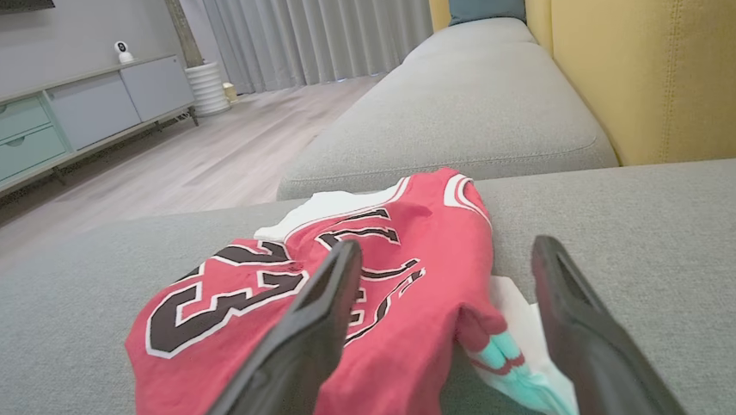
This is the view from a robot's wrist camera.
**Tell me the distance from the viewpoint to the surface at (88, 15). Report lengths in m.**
Looks like 2.965 m.

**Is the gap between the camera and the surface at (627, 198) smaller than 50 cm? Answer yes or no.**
Yes.

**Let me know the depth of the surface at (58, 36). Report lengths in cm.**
Close to 276.7 cm.

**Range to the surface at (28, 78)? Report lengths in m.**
It's about 2.604 m away.

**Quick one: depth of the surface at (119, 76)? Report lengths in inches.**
The depth is 106.9 in.

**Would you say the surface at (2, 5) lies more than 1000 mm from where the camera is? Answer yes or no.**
Yes.

